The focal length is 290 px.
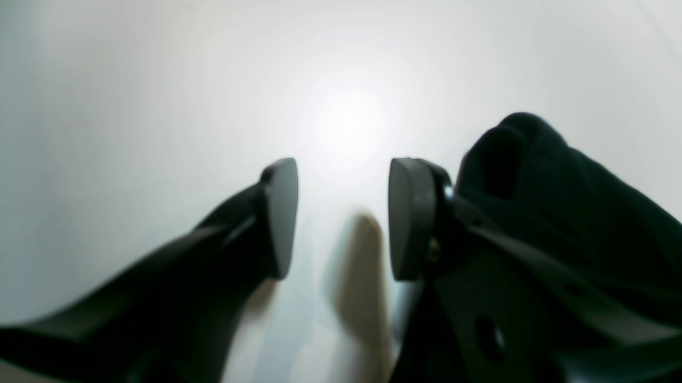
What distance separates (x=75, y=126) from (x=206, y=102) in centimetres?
6.2

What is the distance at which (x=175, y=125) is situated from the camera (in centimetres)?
14.9

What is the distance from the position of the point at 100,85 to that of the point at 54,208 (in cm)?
6.6

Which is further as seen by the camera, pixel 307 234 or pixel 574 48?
pixel 574 48

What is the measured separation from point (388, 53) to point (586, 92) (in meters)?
0.142

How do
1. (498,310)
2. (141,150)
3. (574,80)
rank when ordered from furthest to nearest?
(574,80)
(141,150)
(498,310)

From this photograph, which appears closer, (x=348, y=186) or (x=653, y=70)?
(x=348, y=186)

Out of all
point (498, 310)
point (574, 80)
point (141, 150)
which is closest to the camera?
point (498, 310)

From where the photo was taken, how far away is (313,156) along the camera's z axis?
0.513ft

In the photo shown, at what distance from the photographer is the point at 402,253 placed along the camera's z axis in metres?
0.094

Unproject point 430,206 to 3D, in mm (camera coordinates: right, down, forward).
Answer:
(24, 4, 84)

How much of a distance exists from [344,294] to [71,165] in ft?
0.477

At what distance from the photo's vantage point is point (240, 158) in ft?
0.493

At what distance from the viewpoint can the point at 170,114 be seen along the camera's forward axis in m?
0.150

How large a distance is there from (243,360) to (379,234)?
8.5cm

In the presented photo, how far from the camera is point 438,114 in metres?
0.174

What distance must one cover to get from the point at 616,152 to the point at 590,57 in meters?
0.074

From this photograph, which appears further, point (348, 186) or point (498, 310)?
point (348, 186)

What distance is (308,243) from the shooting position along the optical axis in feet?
0.474

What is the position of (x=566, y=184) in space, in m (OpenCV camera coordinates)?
(0.122, -0.005, 0.160)

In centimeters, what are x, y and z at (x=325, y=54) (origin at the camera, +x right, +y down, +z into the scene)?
(-1.3, -8.4, 17.3)

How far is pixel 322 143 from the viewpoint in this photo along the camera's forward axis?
0.522 feet

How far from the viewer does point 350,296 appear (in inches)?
5.54
